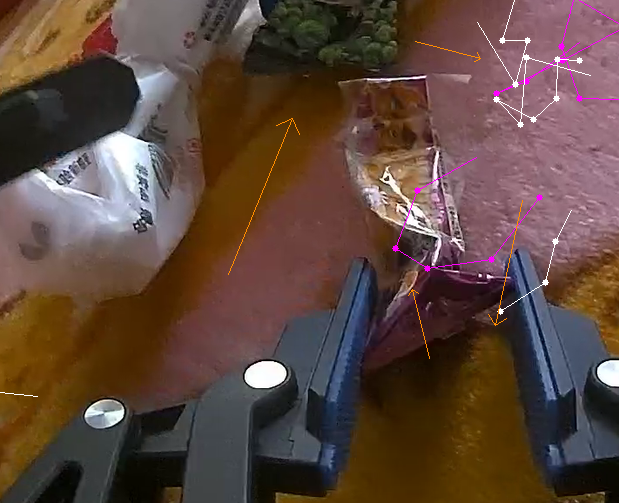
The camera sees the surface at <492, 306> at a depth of 0.121 m.
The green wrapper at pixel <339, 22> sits 0.174 m from the camera.
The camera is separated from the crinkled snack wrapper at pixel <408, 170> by 0.133 m.
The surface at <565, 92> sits 0.135 m from the camera.
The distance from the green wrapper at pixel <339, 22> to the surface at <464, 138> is 0.066 m.
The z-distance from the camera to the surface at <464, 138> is 0.145 m.
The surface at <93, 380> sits 0.170 m from the camera.
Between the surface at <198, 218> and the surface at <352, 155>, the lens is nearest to the surface at <352, 155>.
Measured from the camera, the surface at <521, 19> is 0.154 m away.
